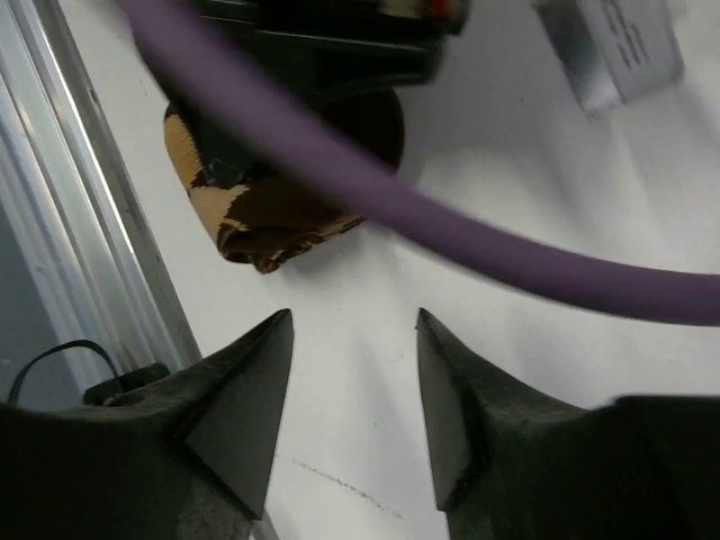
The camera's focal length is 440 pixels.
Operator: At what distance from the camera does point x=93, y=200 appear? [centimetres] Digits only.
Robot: 27.8
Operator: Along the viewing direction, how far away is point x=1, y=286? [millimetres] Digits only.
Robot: 312
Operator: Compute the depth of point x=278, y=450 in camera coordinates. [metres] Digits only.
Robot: 0.262
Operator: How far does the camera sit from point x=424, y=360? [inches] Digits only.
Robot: 5.2
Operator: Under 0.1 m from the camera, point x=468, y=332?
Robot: no
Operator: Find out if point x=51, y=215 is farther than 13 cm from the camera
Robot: yes
